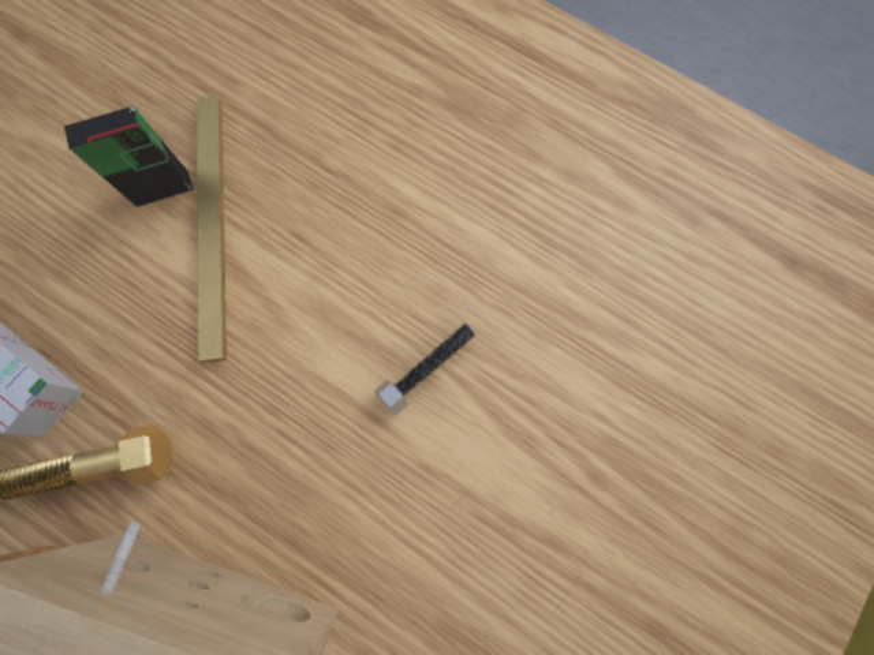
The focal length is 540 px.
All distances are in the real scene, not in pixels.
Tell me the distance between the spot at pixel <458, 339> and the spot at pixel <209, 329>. 13.7 centimeters
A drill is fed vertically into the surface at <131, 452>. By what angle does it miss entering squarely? 0 degrees
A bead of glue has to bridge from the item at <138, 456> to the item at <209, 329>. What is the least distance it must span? 3.8 centimeters
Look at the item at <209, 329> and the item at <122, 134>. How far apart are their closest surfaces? 0.5 centimeters
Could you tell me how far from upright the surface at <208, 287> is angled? 90 degrees
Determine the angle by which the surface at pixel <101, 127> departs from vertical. 90 degrees
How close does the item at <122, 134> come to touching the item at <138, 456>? 13.2 centimeters
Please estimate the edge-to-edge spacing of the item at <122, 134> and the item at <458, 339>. 16.5 centimeters
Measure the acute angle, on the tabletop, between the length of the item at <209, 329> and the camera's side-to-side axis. 84 degrees
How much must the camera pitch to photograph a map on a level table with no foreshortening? 14 degrees
